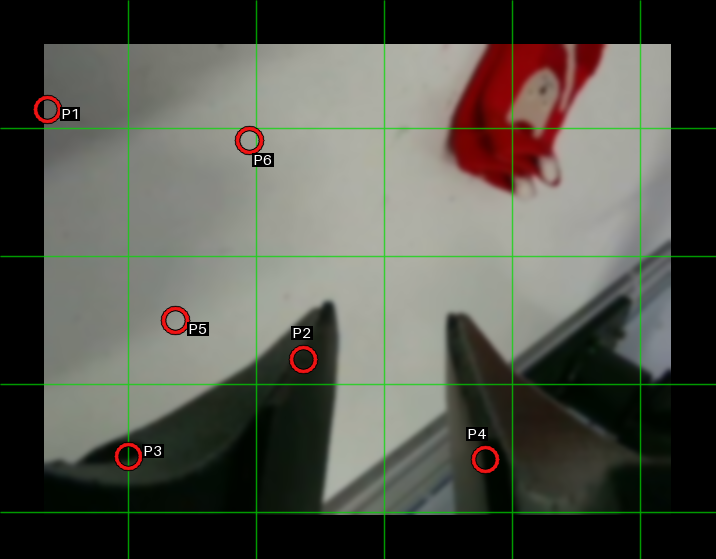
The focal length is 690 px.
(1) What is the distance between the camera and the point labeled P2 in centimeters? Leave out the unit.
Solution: 11.2
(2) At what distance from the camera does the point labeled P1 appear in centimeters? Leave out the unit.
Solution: 16.9
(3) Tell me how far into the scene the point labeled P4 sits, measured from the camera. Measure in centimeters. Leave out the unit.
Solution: 7.2
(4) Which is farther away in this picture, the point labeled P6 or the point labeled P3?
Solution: point labeled P6
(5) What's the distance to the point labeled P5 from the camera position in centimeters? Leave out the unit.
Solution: 23.5
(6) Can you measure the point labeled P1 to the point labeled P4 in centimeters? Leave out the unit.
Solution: 14.4
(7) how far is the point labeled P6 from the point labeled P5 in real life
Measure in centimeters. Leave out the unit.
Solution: 6.5
